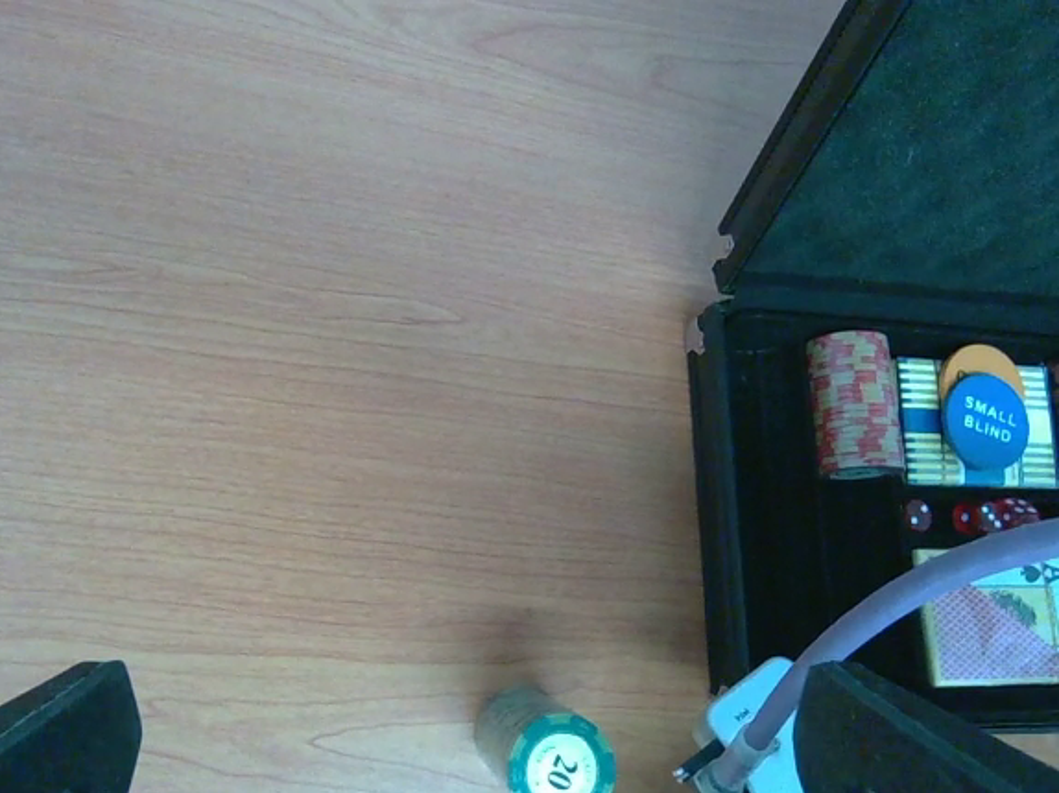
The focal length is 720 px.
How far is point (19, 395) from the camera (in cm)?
32.0
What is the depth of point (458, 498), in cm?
34.3
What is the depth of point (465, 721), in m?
0.320
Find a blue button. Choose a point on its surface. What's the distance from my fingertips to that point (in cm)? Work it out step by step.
Where the fingertips would meet: pixel (466, 706), depth ≈ 9.5 cm
Blue button: pixel (987, 425), depth ≈ 35.7 cm
Forward = object depth - fingertip depth = 35.7 - 9.5 = 26.2 cm
Right of the fingertips ≈ 26.2 cm
Down from the fingertips ≈ -4.5 cm
Total distance = √(forward² + right² + down²) = √(26.2² + 26.2² + (-4.5)²) = 37.3 cm
